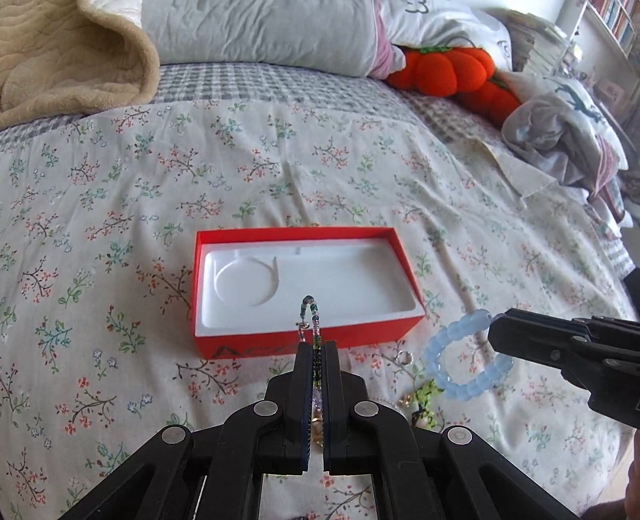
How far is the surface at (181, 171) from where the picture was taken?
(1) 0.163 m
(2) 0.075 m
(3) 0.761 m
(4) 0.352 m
(4)
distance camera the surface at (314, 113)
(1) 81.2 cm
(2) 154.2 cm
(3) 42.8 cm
(3)
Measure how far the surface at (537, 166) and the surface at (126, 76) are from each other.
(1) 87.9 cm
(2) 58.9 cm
(1)
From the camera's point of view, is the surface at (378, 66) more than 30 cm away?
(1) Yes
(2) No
(1)
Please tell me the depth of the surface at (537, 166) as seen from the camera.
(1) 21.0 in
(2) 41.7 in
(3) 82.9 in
(1)
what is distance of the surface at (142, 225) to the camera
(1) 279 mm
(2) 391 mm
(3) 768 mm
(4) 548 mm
(1)
